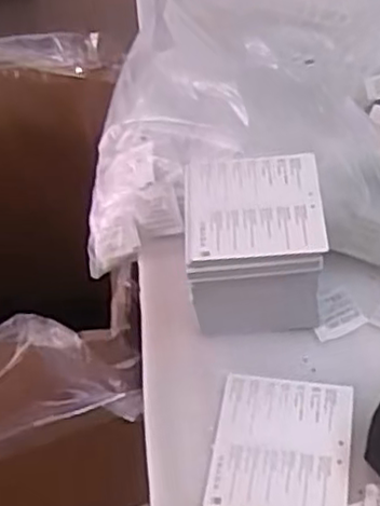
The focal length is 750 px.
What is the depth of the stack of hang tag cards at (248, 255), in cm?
55.1
